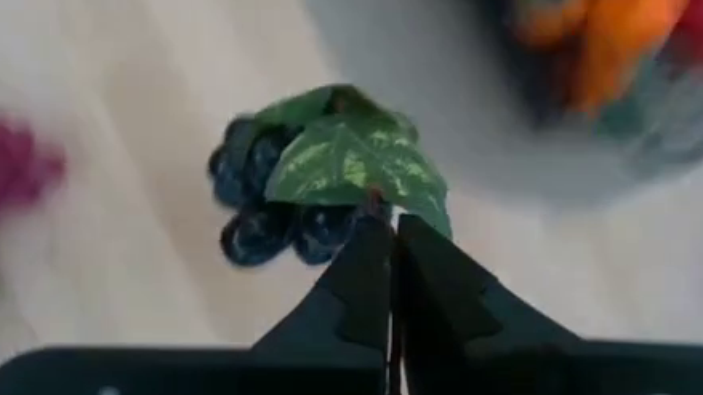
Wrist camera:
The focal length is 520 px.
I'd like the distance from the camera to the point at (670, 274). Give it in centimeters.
40.0 cm
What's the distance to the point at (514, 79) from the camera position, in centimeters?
36.3 cm
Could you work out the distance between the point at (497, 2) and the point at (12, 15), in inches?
11.9 in
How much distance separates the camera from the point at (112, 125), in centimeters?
30.4 cm
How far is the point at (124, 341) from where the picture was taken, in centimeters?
31.2 cm
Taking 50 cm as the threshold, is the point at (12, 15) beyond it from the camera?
No
